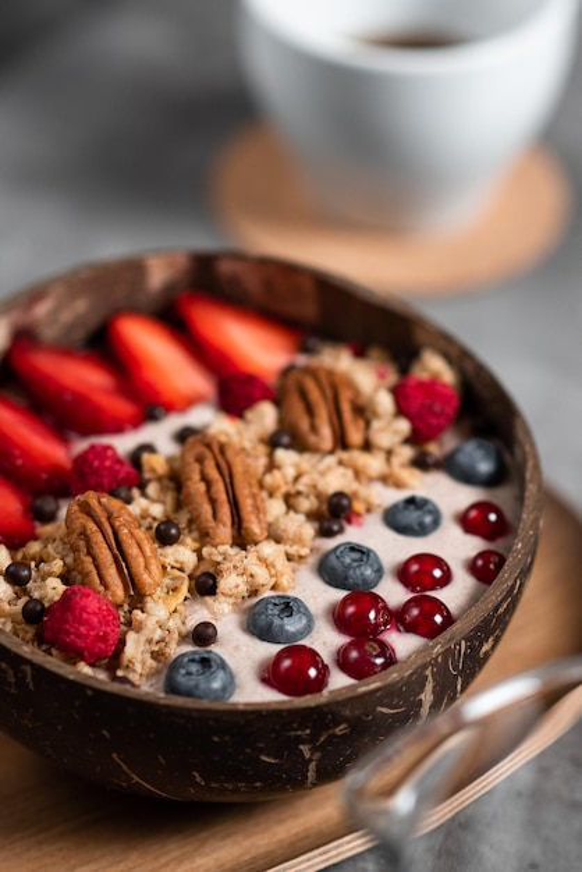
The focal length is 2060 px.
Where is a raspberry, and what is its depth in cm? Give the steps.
Position in the image: (82, 624)
Opposite edges: (50, 605), (116, 645)
Span in the image = √((116 - 50)² + (645 - 605)²) = 77 px
True span ≈ 1.5 cm
Depth = focal length × true span / span in the image = 2060 × 1.5 / 77 = 40.1 cm
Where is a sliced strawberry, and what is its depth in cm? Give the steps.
Position in the image: (75, 387)
Opposite edges: (10, 350), (138, 424)
Span in the image = √((138 - 10)² + (424 - 350)²) = 148 px
True span ≈ 3.4 cm
Depth = focal length × true span / span in the image = 2060 × 3.4 / 148 = 47.3 cm
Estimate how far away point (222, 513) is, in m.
0.437
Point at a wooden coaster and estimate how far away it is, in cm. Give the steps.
Position in the image: (387, 255)
Opposite edges: (215, 202), (557, 241)
Span in the image = √((557 - 215)² + (241 - 202)²) = 344 px
True span ≈ 10.8 cm
Depth = focal length × true span / span in the image = 2060 × 10.8 / 344 = 64.7 cm
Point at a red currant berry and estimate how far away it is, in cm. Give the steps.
Position in the image: (297, 672)
Opposite edges: (265, 670), (329, 672)
Span in the image = √((329 - 265)² + (672 - 670)²) = 64 px
True span ≈ 1.3 cm
Depth = focal length × true span / span in the image = 2060 × 1.3 / 64 = 41.8 cm
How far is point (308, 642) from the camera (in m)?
0.416
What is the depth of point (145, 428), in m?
0.478
